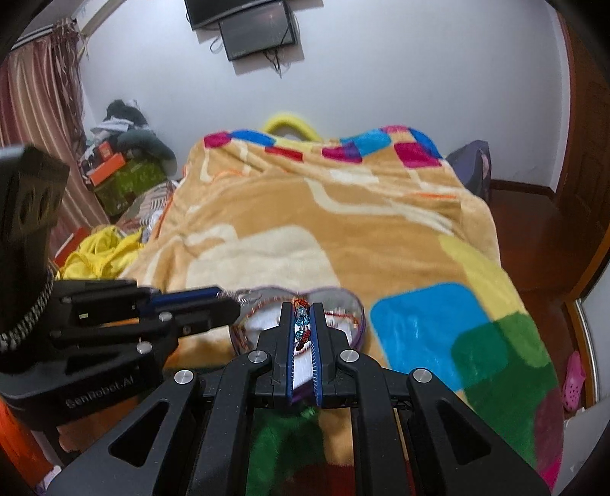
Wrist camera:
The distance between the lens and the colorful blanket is 0.281 m.
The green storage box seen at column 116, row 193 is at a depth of 1.250 m.
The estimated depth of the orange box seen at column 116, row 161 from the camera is 1.119 m.
